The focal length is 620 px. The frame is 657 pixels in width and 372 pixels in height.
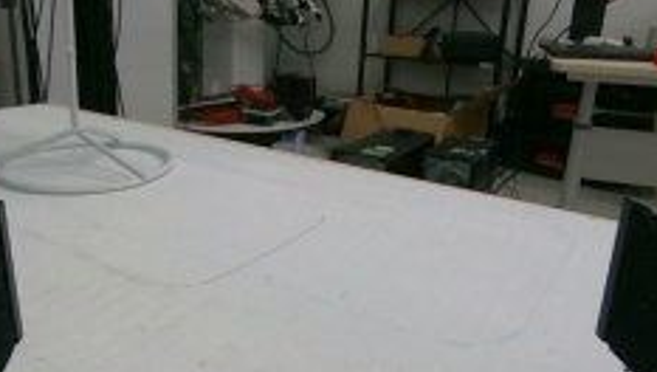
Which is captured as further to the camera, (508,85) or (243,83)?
(243,83)

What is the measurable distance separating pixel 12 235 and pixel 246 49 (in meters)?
3.152

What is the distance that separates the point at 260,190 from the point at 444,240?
5.34 inches

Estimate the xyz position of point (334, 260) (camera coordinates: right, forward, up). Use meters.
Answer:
(0.002, 0.323, -0.039)

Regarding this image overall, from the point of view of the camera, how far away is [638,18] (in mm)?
2824

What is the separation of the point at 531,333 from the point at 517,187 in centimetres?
243.6

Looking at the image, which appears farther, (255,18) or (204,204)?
(255,18)

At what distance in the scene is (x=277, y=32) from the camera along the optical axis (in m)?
3.658

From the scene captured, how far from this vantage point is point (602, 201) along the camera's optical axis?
8.183 ft

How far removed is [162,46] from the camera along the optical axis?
8.433 feet

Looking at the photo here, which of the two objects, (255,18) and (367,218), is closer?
(367,218)

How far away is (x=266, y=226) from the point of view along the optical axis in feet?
1.192

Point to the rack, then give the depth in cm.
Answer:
[80,162], 47.3 cm

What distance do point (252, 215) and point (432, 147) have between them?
1572 mm

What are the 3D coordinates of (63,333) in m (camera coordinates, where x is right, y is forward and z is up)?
(-0.108, 0.236, -0.060)

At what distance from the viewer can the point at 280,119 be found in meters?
3.231

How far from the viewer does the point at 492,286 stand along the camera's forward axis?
0.307 m

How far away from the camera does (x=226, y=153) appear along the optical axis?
519 millimetres
